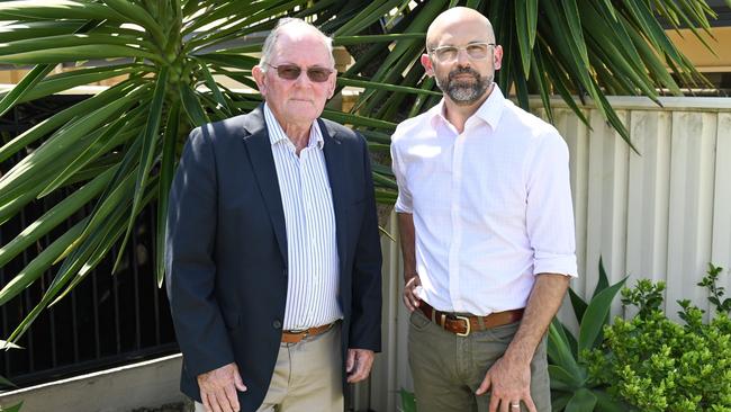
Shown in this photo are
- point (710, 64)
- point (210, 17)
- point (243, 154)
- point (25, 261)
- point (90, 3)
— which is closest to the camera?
point (243, 154)

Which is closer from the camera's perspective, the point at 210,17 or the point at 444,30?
the point at 444,30

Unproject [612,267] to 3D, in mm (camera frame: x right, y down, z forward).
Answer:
(1079, 268, 3877)

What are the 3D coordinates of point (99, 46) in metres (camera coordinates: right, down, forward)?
(-0.87, -0.52, 2.89)

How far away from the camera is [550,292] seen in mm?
2471

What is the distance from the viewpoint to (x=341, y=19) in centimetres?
412

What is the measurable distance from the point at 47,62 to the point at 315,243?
104cm

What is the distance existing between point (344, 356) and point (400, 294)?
6.25 feet

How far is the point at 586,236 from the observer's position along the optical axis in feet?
13.0

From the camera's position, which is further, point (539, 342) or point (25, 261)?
point (25, 261)

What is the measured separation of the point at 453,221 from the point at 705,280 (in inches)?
59.2

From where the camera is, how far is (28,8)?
9.12 ft

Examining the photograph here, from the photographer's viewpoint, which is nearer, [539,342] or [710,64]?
[539,342]

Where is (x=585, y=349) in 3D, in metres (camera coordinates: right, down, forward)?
(0.86, 0.56, 3.46)

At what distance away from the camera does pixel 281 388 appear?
2.56 metres

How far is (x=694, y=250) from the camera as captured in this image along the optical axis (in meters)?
3.65

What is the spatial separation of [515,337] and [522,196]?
0.40m

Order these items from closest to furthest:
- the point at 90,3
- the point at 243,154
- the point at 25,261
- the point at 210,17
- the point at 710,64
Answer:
the point at 243,154 → the point at 90,3 → the point at 210,17 → the point at 25,261 → the point at 710,64

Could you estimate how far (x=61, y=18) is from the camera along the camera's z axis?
2.87 metres

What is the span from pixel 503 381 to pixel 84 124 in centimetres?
162

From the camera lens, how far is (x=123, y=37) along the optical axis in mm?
3084

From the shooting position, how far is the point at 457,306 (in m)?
2.58

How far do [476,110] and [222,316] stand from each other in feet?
3.03
